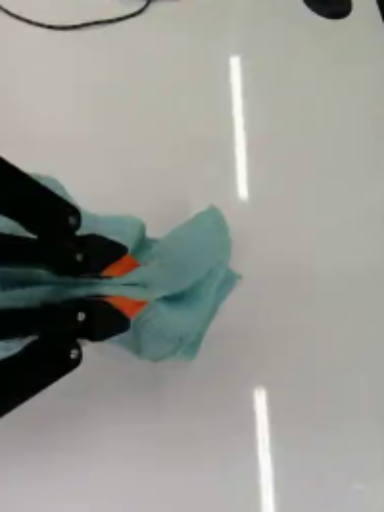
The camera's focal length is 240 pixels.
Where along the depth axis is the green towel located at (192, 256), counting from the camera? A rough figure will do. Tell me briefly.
About 16 cm from the camera.
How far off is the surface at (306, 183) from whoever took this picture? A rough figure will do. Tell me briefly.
The surface at (306, 183) sits about 34 cm away.
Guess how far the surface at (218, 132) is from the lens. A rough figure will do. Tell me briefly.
Roughly 34 cm.
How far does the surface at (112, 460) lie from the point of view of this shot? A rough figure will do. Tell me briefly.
Looks like 23 cm.
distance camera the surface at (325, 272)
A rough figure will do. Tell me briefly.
It's roughly 32 cm from the lens.
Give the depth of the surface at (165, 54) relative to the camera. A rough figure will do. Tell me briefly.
The camera is 36 cm from the surface at (165, 54).
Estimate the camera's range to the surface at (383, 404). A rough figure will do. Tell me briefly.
It's 29 cm away.
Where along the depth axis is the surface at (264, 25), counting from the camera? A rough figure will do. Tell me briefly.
39 cm from the camera.
